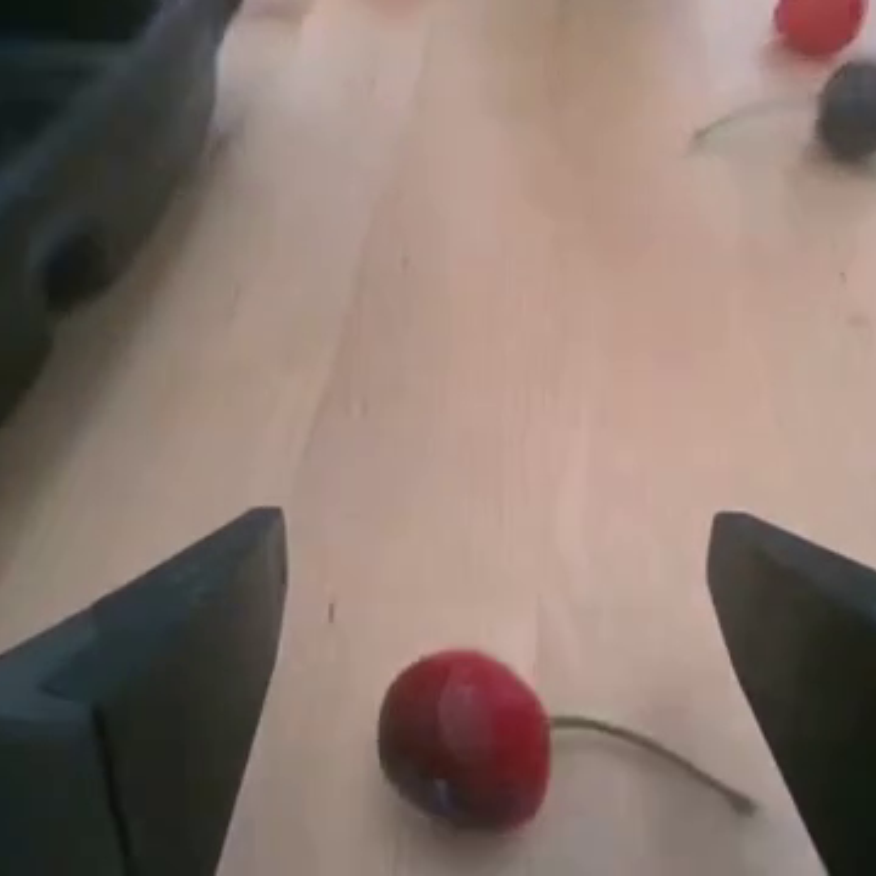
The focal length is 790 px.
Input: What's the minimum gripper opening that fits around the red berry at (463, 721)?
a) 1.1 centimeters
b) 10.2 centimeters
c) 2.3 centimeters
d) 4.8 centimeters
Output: c
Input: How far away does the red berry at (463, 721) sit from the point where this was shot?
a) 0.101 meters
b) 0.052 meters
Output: a
